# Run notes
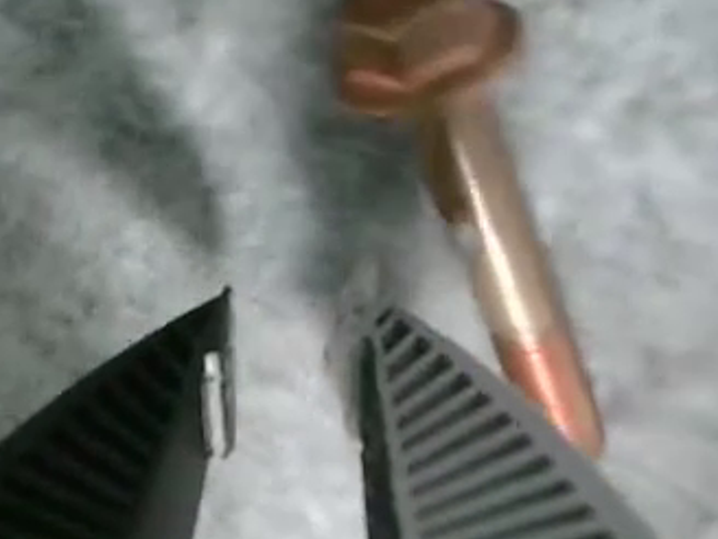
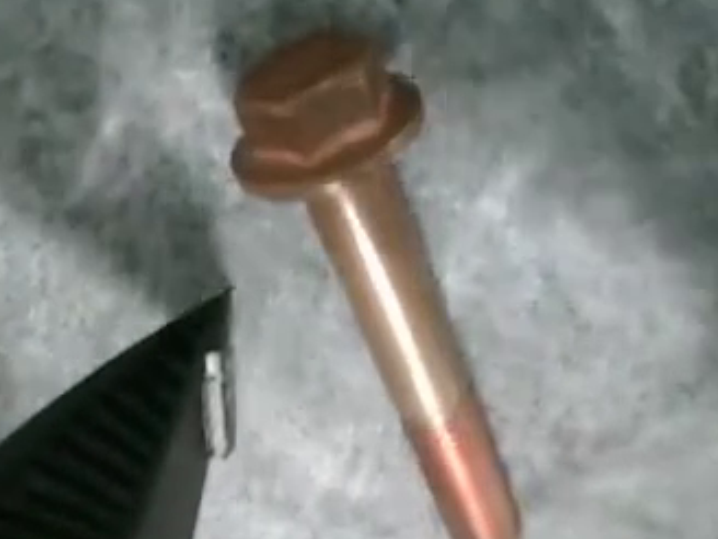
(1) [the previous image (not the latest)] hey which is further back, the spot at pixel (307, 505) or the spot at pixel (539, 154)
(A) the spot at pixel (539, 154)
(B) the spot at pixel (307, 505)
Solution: (B)
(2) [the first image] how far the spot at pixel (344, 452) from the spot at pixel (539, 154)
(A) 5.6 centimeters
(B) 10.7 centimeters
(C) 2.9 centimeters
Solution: (A)
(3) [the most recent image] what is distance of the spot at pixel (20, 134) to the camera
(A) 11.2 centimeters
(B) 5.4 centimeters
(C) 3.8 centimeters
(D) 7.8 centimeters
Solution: (A)
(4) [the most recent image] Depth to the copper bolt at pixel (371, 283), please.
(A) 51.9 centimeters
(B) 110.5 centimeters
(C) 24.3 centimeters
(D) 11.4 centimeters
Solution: (D)
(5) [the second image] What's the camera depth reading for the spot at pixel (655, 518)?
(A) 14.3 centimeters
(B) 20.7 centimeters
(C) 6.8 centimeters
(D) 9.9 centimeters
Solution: (A)
